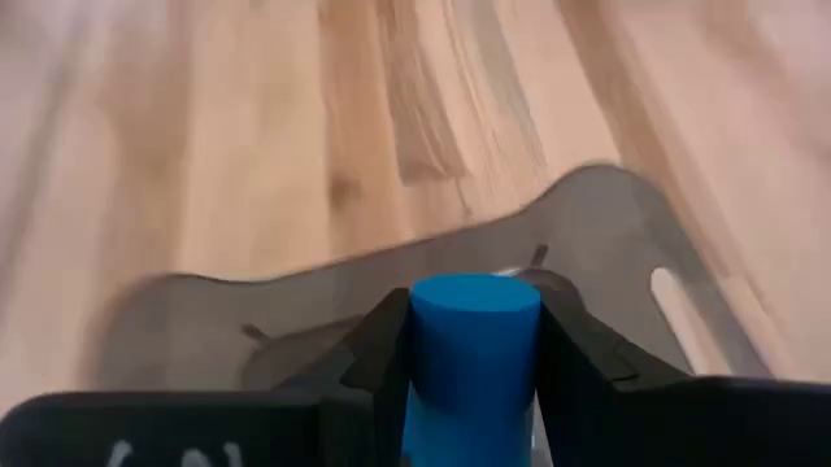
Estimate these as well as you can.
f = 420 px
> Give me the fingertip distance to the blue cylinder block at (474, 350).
About 0.9in
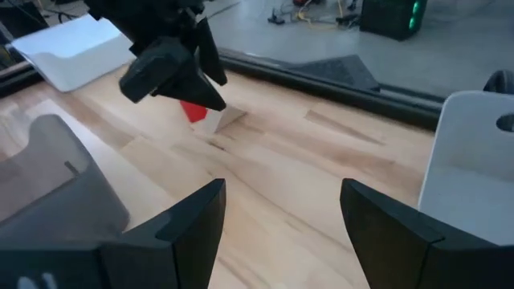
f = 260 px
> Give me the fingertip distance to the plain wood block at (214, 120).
About 10.6in
